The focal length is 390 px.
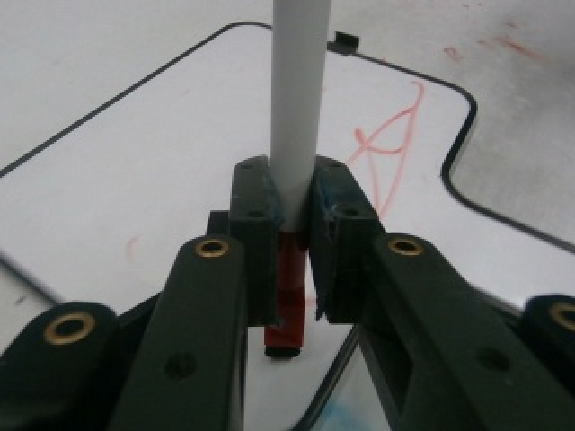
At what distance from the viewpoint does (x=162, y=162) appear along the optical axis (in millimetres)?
171

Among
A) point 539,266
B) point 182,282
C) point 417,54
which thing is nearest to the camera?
point 182,282

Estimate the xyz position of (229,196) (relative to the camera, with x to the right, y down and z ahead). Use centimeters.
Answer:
(-2.4, -0.8, 16.0)

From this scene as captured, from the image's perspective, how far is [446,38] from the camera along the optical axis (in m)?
0.263

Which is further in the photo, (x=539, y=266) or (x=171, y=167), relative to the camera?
(x=171, y=167)

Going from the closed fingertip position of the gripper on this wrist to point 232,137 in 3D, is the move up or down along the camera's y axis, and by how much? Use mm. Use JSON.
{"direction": "up", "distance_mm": 32}

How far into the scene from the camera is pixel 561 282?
0.469ft

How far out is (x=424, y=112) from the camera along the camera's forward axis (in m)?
0.203

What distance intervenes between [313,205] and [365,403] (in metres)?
0.063

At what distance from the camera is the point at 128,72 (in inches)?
8.67

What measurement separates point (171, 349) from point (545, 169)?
0.194 m

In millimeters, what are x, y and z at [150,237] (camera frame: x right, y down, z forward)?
(-52, 8, 145)

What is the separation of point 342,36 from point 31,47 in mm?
194

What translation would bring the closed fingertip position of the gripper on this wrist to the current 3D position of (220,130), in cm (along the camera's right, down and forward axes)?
(-3.1, -3.6, 7.8)

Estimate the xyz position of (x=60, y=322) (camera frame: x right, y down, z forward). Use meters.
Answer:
(-0.036, 0.017, 0.059)

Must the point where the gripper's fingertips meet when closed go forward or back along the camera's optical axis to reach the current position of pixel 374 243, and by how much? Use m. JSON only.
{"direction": "back", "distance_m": 0.028}

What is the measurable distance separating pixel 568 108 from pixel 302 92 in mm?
201

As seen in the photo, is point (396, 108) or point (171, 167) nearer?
point (171, 167)

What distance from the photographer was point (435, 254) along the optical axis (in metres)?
0.077

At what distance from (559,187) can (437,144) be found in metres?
0.055

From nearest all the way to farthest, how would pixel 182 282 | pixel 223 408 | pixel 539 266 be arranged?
pixel 223 408, pixel 182 282, pixel 539 266

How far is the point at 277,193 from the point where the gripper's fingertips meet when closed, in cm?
1.0

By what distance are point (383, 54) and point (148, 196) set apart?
17.3cm

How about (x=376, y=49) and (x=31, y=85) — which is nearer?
(x=31, y=85)

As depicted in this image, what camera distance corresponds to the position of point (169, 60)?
0.231 meters

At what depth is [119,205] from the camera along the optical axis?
154 mm

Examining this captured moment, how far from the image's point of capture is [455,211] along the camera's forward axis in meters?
0.161
